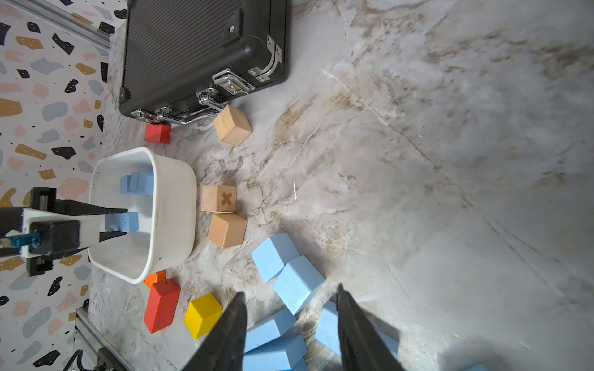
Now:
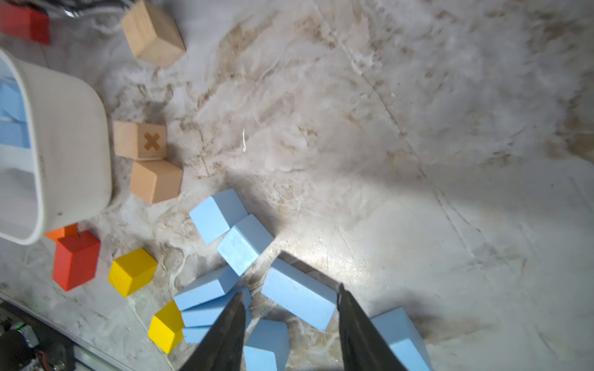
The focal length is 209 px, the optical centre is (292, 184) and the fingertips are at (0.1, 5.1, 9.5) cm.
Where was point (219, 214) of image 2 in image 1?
[275, 252]
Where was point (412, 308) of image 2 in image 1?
[496, 367]
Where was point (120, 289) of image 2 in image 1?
[192, 330]
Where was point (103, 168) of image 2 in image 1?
[190, 224]
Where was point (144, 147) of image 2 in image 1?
[221, 203]
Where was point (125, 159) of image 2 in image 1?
[206, 216]
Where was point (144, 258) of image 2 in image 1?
[212, 302]
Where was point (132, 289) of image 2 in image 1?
[201, 332]
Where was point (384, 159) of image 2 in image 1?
[423, 192]
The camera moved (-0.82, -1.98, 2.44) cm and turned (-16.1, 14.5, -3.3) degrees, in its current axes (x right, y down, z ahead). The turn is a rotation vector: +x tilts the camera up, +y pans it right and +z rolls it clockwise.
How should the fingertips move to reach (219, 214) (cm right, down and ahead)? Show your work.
Match in image 1: (275, 252)
Lens distortion: small, but non-square pixels can throw off triangulation
Estimated depth ≈ 16.6 cm
Right of the camera = (x - centre x) * depth / focal length = (219 - 292) * 16.6 / 209 = -5.8 cm
Down from the camera = (y - centre y) * depth / focal length = (214 - 184) * 16.6 / 209 = 2.4 cm
From the fingertips = (right, down, depth) - fingertips = (-5.8, 2.4, 16.6) - (0.1, 5.1, 9.5) = (-5.9, -2.7, 7.1) cm
Between the fingers? no
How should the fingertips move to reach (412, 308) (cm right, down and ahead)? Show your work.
Match in image 1: (496, 367)
Lens distortion: small
Without the rotation = (496, 367) rotated by (16.1, -14.5, 3.3) degrees = (384, 270)
Parallax in y = 270 - 308 = -38 px
Pixels from centre = 270 - 184 = 86 px
Depth = (focal length * move down - pixels from centre * move ahead) / parallax = (209 * (-1.98) - 86 * 2.44) / (-38) = (-413.82 - 209.84) / (-38) = -623.66 / (-38) = 16.4 cm
Right of the camera ≈ 9.5 cm
Down from the camera ≈ 9.2 cm
From the fingertips = (right, down, depth) - fingertips = (9.5, 9.2, 16.4) - (0.1, 5.1, 9.5) = (9.4, 4.1, 6.9) cm
Between the fingers? no
